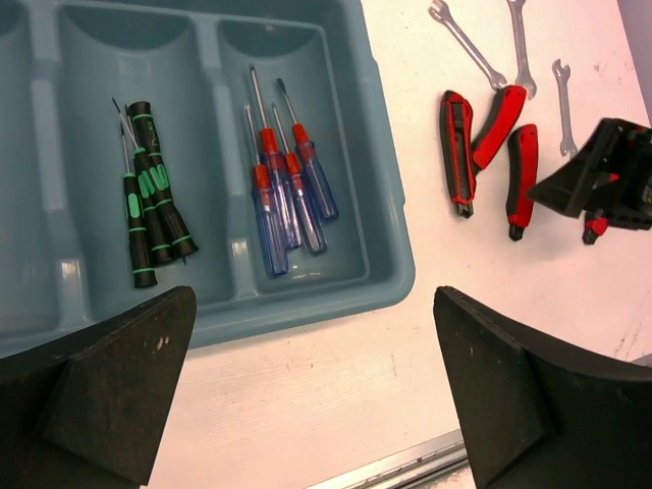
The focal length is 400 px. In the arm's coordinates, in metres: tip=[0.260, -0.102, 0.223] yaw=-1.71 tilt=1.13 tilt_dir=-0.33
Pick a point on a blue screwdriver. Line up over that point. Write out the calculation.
Blue screwdriver: at (270, 229)
Where the gripper would land: (246, 311)
Error right in the picture ≈ 0.031 m
Error up in the picture ≈ 0.077 m
Picture right, in the arm's axes = (cos(yaw), sin(yaw)) = (cos(-1.71), sin(-1.71)) = (-0.139, -0.990)
Picture up, in the arm's axes = (-sin(yaw), cos(yaw)) = (0.990, -0.139)
Move = error right × picture right + error up × picture up = 0.031 × (-0.139, -0.990) + 0.077 × (0.990, -0.139) = (0.072, -0.041) m
Goal = tip + move = (0.260, -0.102) + (0.072, -0.041) = (0.332, -0.143) m
Distance to move = √(0.072² + (-0.041)²) = 0.083 m
Already lined up (within 0.02 m)? 0.083 ≥ 0.02, so no
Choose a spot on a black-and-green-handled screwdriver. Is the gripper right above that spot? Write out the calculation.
Black-and-green-handled screwdriver: at (139, 247)
Where the gripper would land: (246, 311)
Error right in the picture ≈ -0.076 m
Error up in the picture ≈ 0.054 m
Picture right, in the arm's axes = (cos(yaw), sin(yaw)) = (cos(-1.71), sin(-1.71)) = (-0.139, -0.990)
Picture up, in the arm's axes = (-sin(yaw), cos(yaw)) = (0.990, -0.139)
Move = error right × picture right + error up × picture up = -0.076 × (-0.139, -0.990) + 0.054 × (0.990, -0.139) = (0.064, 0.068) m
Goal = tip + move = (0.260, -0.102) + (0.064, 0.068) = (0.324, -0.034) m
Distance to move = √(0.064² + 0.068²) = 0.093 m
Lined up (within 0.02 m)? 0.093 ≥ 0.02, so no
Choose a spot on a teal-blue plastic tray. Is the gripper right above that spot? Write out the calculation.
Teal-blue plastic tray: at (179, 55)
Where the gripper would land: (246, 311)
Error right in the picture ≈ -0.058 m
Error up in the picture ≈ 0.230 m
Picture right, in the arm's axes = (cos(yaw), sin(yaw)) = (cos(-1.71), sin(-1.71)) = (-0.139, -0.990)
Picture up, in the arm's axes = (-sin(yaw), cos(yaw)) = (0.990, -0.139)
Move = error right × picture right + error up × picture up = -0.058 × (-0.139, -0.990) + 0.230 × (0.990, -0.139) = (0.236, 0.025) m
Goal = tip + move = (0.260, -0.102) + (0.236, 0.025) = (0.496, -0.077) m
Distance to move = √(0.236² + 0.025²) = 0.237 m
Lined up (within 0.02 m)? 0.237 ≥ 0.02, so no
